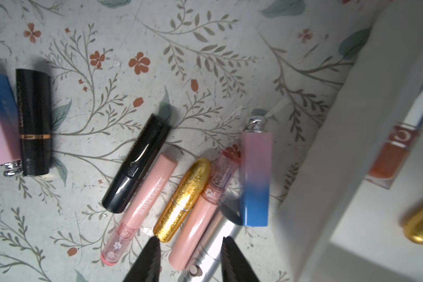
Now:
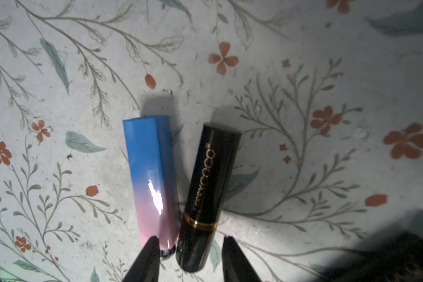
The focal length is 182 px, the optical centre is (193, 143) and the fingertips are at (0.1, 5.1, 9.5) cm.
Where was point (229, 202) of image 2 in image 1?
[60, 127]
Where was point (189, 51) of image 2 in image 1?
[10, 31]
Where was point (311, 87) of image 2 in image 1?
[84, 42]
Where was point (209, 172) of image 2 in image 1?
[20, 96]
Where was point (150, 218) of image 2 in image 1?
out of view
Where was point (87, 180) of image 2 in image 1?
out of view
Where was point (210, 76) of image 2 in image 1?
[27, 45]
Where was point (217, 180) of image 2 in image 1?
[28, 102]
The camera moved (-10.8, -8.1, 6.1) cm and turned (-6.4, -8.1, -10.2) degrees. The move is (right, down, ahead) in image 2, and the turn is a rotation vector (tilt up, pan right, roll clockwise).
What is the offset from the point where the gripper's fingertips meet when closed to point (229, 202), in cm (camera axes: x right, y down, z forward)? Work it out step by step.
Same point in image 1: (60, 127)
Lens distortion: small
Corrected for the turn = (60, 127) rotated by (6.4, 8.1, 10.2) degrees = (100, 89)
Parallax in x = 100 - 229 = -129 px
Pixels from centre = 100 - 193 = -93 px
Depth = (focal length * move right - pixels from centre * move ahead) / parallax = (182 * (-10.8) - (-93) * 6.1) / (-129) = (-1965.6 - (-567.3)) / (-129) = -1398.3 / (-129) = 10.8 cm
Right of the camera: about 2.2 cm
Down from the camera: about 3.3 cm
From the fingertips = (right, down, depth) - fingertips = (2.2, 3.3, 10.8) - (0.1, 5.1, 9.5) = (2.1, -1.8, 1.3) cm
If I closed now, would that point be between the fingertips? no
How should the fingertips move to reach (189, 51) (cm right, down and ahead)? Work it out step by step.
Same point in image 1: (10, 31)
Lens distortion: small
Corrected for the turn = (10, 31) rotated by (6.4, 8.1, 10.2) degrees = (66, -12)
Parallax in x = 66 - 189 = -123 px
Pixels from centre = 66 - 193 = -127 px
Depth = (focal length * move right - pixels from centre * move ahead) / parallax = (182 * (-10.8) - (-127) * 6.1) / (-123) = (-1965.6 - (-774.7)) / (-123) = -1190.9 / (-123) = 9.7 cm
Right of the camera: about -0.2 cm
Down from the camera: about -4.6 cm
From the fingertips = (right, down, depth) - fingertips = (-0.2, -4.6, 9.7) - (0.1, 5.1, 9.5) = (-0.3, -9.7, 0.2) cm
If I closed now, would that point be between the fingertips? no
